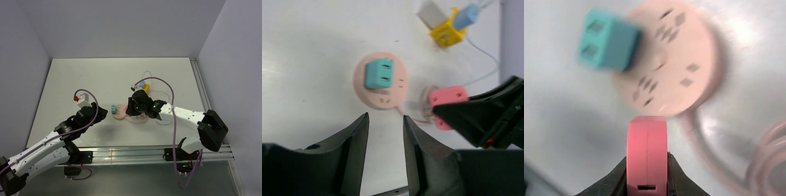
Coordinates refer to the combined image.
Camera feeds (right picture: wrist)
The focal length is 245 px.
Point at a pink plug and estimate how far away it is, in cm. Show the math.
Location: (648, 136)
Opposite edges: (626, 188), (666, 188)
Apparent size = 666 − 626 = 40 px
Actual size ≈ 1.6 cm
Depth = focal length × actual size / apparent size = 245 × 1.6 / 40 = 9.8 cm
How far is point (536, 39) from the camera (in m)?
0.31
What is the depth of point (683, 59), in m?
0.20
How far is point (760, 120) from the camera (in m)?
0.21
